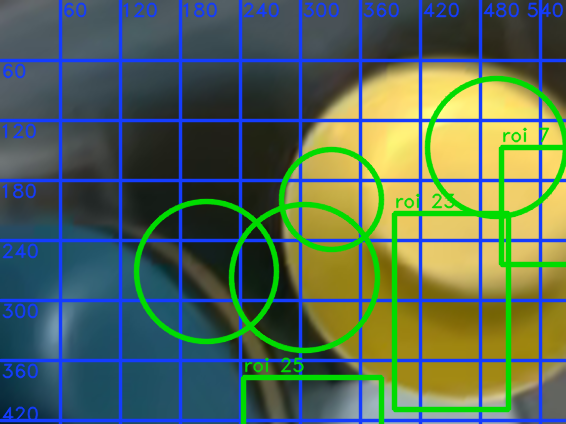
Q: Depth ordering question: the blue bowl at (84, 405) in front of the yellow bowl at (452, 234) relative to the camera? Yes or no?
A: no
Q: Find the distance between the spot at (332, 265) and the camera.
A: Approximately 12.5in.
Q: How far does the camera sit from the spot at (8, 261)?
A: 13.8in from the camera.
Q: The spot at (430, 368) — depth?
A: The depth is 11.8in.
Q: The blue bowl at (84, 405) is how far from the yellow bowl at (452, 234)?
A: About 7.5in.
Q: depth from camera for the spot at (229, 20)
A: That's 14.8in.
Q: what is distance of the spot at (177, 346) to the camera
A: The camera is 14.6in from the spot at (177, 346).
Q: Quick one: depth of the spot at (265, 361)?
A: That's 11.7in.
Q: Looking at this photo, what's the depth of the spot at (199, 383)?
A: It's 14.6in away.
